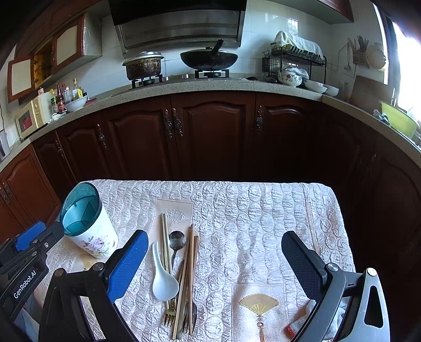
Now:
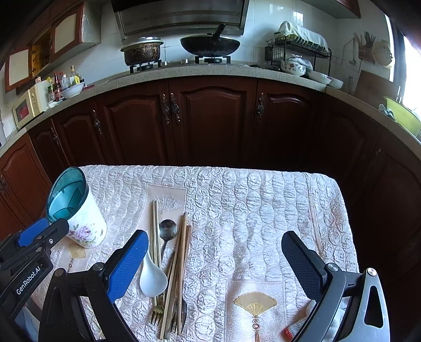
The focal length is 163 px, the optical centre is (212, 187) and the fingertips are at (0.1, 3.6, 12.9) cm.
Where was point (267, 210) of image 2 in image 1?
[267, 219]
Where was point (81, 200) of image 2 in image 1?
[96, 215]
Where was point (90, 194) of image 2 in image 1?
[103, 208]
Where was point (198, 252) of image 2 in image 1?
[206, 260]
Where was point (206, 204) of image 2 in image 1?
[211, 216]
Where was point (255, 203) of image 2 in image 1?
[256, 213]
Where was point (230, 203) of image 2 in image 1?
[233, 214]
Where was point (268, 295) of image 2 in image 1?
[270, 296]
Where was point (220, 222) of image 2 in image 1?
[225, 232]
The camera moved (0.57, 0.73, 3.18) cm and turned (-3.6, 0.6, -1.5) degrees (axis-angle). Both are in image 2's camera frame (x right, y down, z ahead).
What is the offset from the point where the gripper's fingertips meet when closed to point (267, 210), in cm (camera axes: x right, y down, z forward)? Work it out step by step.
Match in image 1: (267, 219)
Lens distortion: small
With the camera's turn undone = (267, 219) rotated by (3.6, -0.6, 1.5) degrees = (264, 210)
Shift in x = 264 − 267 = -3 px, too small to triangulate
Depth ≈ 32.8 cm
Right of the camera ≈ 11.6 cm
Down from the camera ≈ 4.8 cm
Offset = (right, down, depth) − fingertips = (11.6, 4.8, 32.8) − (0.1, 3.6, 12.9) = (11.5, 1.2, 19.9) cm
Between the fingers? no
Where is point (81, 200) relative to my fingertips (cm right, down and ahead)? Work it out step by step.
Match in image 1: (96, 215)
Lens distortion: too large to triangulate
Depth ≈ 21.6 cm
Right of the camera ≈ -22.8 cm
Down from the camera ≈ 2.3 cm
Offset = (right, down, depth) − fingertips = (-22.8, 2.3, 21.6) − (0.1, 3.6, 12.9) = (-22.9, -1.3, 8.7) cm
Between the fingers? no
